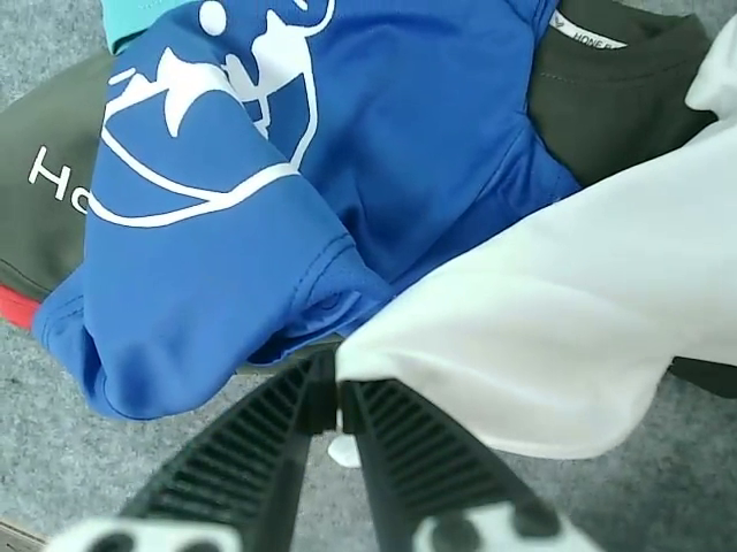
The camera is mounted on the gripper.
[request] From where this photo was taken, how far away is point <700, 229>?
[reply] 15.3cm
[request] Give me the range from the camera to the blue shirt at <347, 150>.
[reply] 20.7cm
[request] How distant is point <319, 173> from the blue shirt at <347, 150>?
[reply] 1.5cm
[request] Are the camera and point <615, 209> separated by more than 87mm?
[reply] yes
